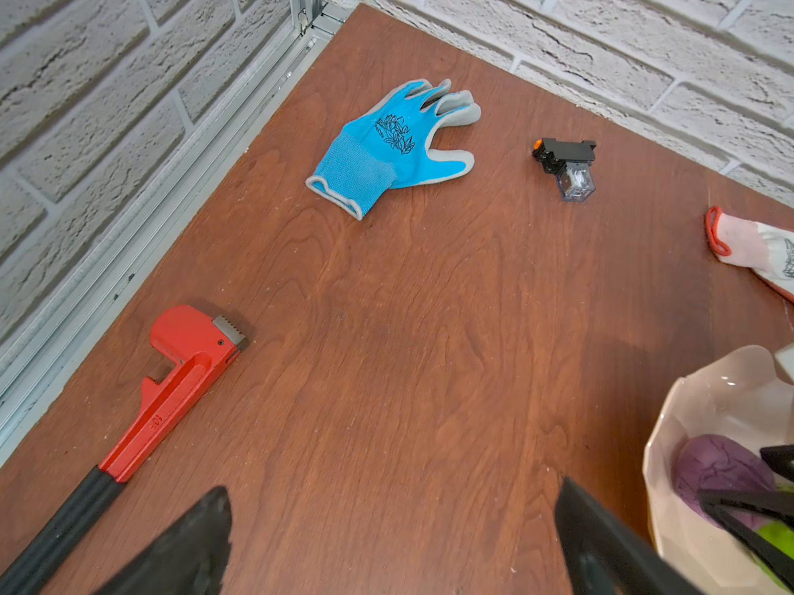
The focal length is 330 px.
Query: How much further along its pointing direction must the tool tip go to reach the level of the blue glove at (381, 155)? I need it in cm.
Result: 31.3 centimetres more.
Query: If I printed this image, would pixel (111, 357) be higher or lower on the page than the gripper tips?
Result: Pixel (111, 357) is higher in the image.
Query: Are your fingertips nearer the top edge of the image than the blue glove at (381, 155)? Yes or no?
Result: No.
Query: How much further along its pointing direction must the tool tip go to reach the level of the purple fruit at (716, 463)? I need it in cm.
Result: 10.9 centimetres more.
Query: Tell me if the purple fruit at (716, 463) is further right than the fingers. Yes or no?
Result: yes
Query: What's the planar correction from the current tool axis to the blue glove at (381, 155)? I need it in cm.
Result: The sideways and vertical offset from the gripper's axis to the blue glove at (381, 155) is 1.6 centimetres to the left and 6.1 centimetres up.
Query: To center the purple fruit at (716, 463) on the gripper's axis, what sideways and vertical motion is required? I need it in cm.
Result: Move 23.9 centimetres to the right and 12.4 centimetres down.
